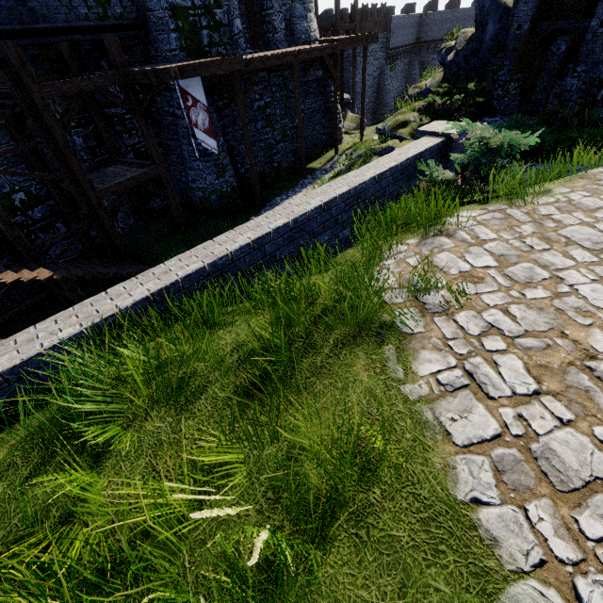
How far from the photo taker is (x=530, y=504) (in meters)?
1.68

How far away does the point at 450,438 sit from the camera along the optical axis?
1.97 m

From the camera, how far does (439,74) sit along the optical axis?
15.6 meters

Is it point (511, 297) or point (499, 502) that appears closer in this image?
point (499, 502)

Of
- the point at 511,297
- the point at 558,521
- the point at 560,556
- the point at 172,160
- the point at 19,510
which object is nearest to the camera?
the point at 560,556

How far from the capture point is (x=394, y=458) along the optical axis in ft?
6.28

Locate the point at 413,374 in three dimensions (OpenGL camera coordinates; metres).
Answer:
(0.87, -0.57, -2.36)

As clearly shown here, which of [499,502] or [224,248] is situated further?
[224,248]

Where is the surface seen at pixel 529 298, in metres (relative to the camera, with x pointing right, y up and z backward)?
(2.16, 0.03, -2.85)

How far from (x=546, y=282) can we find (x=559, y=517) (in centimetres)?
220

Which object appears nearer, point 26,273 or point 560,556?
point 560,556

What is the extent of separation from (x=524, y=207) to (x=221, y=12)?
16487 mm

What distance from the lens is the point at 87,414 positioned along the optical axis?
2.39 m

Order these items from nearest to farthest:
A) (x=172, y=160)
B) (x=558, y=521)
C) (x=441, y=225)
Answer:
(x=558, y=521), (x=441, y=225), (x=172, y=160)

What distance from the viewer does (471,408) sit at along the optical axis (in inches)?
82.8

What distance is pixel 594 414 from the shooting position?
2.00 metres

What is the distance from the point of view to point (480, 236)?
372cm

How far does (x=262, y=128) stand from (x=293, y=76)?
3.02m

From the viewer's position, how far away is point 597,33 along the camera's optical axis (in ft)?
32.0

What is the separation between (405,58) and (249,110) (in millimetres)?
32687

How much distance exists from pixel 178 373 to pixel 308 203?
3.58 metres

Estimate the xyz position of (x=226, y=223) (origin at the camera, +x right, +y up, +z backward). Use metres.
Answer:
(-3.63, 3.77, -14.61)

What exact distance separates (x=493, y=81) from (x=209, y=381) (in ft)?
59.7
